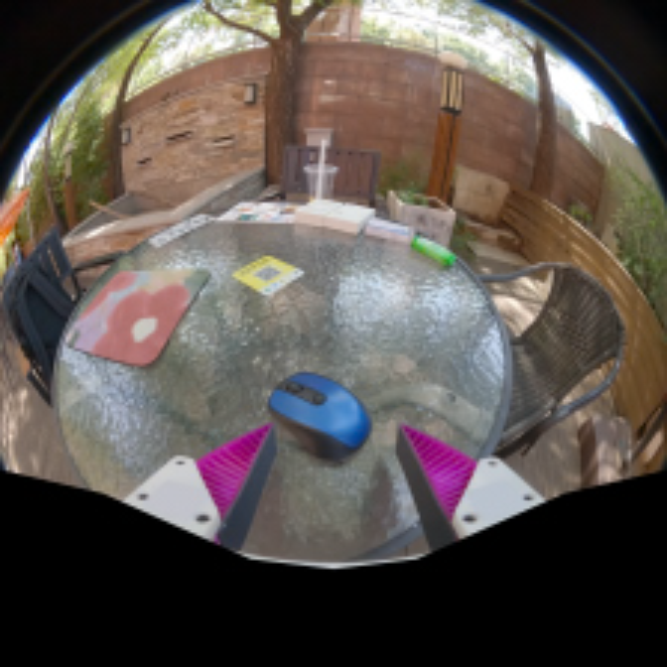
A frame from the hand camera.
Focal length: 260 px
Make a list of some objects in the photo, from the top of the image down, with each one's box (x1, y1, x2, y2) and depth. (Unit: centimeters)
black chair: [259, 146, 381, 208], 107.5 cm
clear plastic cup: [304, 164, 339, 200], 56.1 cm
wooden planter box: [387, 191, 456, 247], 156.7 cm
green highlighter: [411, 235, 456, 268], 47.8 cm
yellow QR code card: [232, 256, 304, 295], 38.8 cm
floral mouse pad: [66, 271, 208, 366], 30.7 cm
blue computer mouse: [268, 372, 372, 462], 20.1 cm

